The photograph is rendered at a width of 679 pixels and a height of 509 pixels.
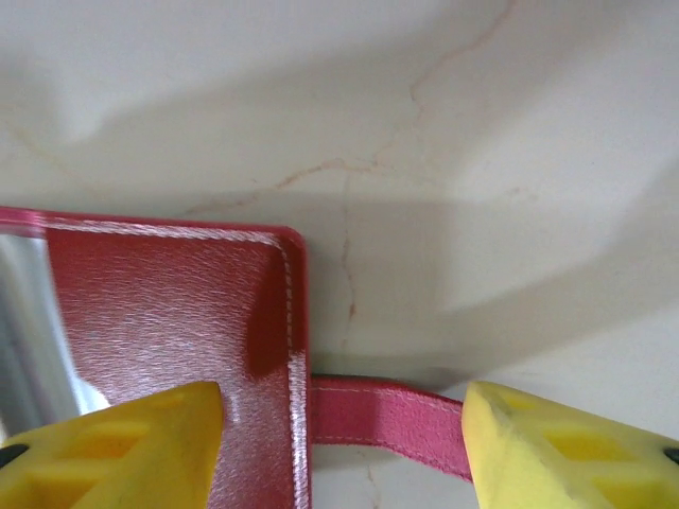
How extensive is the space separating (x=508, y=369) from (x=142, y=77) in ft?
0.35

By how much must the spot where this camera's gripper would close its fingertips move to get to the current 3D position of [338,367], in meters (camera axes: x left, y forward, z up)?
(0.001, 0.013, 0.005)

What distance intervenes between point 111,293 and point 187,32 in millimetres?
60

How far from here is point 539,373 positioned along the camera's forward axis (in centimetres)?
10.5

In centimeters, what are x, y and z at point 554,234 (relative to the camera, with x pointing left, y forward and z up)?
(-4.7, 9.0, 0.4)

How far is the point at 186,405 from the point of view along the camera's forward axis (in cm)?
7.8

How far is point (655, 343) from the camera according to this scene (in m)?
0.10

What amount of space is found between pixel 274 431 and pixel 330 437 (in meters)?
0.02

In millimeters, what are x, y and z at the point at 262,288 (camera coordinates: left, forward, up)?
(17, 93, -8)

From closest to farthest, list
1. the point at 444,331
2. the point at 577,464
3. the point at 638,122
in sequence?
the point at 577,464
the point at 638,122
the point at 444,331

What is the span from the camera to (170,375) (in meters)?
0.10

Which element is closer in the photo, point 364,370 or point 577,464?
point 577,464

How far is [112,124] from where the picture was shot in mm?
85

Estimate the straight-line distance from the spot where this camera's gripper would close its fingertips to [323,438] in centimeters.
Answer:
2.5

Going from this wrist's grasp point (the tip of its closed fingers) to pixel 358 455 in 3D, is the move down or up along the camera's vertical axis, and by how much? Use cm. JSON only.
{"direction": "down", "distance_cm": 2.4}

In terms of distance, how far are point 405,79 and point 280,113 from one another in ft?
0.08

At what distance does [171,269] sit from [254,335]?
24mm

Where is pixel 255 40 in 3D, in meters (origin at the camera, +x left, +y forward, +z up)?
(0.016, 0.078, 0.040)

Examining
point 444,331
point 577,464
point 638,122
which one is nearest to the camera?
point 577,464

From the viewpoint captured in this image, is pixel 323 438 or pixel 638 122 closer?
pixel 638 122

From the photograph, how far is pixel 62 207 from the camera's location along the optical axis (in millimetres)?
93

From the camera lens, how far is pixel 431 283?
9.6cm

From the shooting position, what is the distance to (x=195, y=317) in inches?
3.84

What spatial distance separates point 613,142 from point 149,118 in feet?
0.31

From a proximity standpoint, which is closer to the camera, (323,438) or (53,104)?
(53,104)

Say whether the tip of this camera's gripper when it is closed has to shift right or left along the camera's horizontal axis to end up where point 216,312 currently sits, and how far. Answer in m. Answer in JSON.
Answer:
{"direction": "left", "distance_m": 0.029}

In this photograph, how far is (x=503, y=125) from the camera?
0.269 ft
